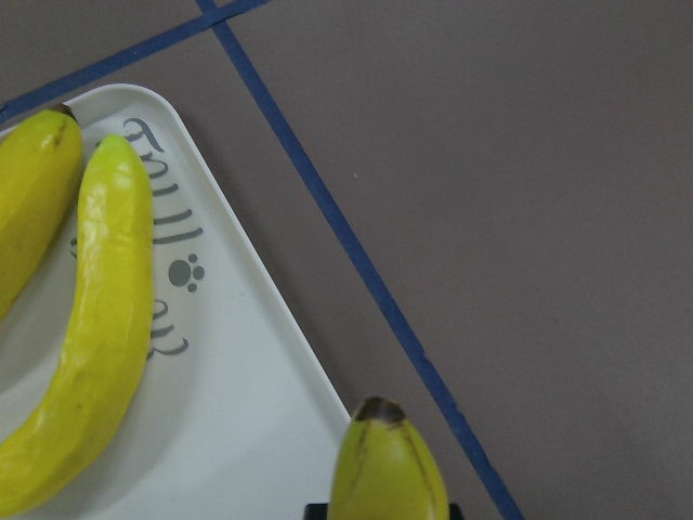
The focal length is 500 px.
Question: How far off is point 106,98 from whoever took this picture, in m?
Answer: 0.280 metres.

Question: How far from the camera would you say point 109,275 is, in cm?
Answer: 24.1 centimetres.

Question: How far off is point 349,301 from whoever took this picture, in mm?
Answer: 283 millimetres.

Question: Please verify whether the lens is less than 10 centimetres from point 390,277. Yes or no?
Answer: No.

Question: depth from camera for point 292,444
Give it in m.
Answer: 0.264 metres.

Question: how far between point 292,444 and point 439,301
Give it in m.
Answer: 0.112 metres.

